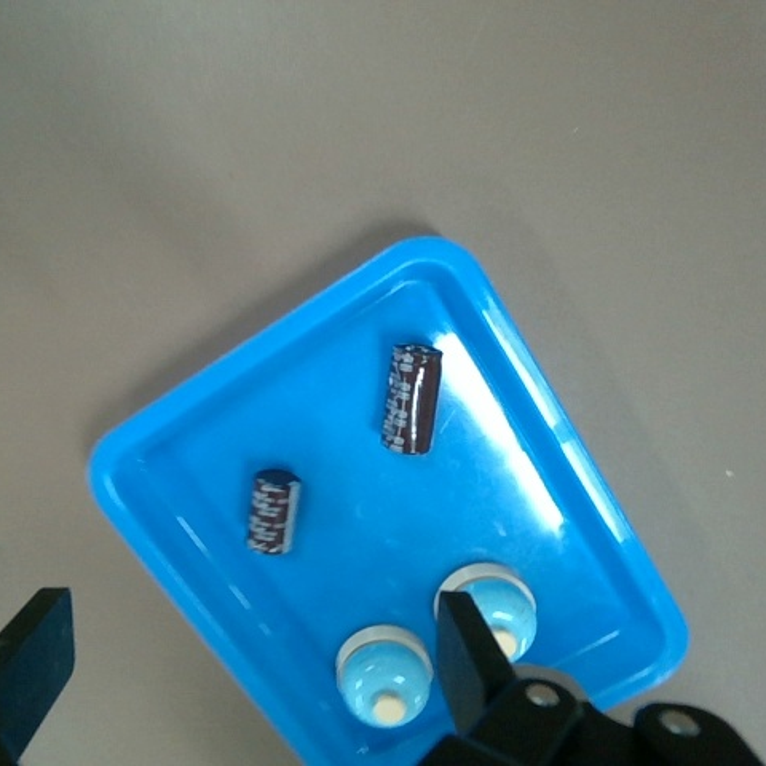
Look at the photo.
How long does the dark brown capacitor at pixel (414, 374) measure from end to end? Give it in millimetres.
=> around 64 mm
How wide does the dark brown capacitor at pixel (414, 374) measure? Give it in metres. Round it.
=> About 0.03 m across.
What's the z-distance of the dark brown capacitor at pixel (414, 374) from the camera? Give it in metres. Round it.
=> Approximately 0.35 m.
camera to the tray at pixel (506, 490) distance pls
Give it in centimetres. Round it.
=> About 40 cm from the camera.
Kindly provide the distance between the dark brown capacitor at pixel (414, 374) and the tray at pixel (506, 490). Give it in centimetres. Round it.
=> About 11 cm.
